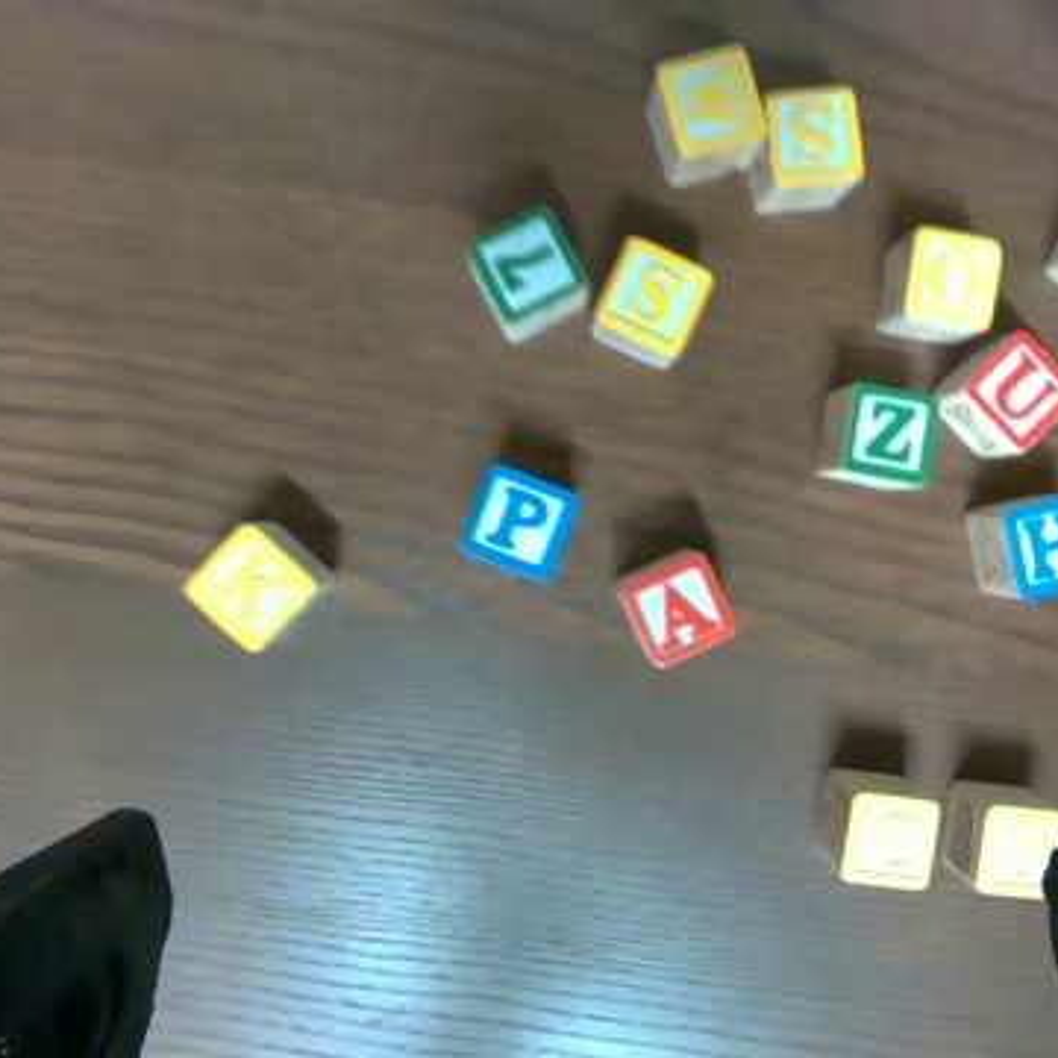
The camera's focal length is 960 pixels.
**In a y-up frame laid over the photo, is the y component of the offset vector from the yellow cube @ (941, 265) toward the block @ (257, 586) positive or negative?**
Negative

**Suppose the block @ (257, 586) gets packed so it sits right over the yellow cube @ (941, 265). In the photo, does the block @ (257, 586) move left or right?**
Right

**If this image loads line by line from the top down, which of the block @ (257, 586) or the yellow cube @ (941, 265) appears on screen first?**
The yellow cube

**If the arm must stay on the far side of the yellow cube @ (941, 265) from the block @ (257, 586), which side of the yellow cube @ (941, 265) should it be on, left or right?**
Right

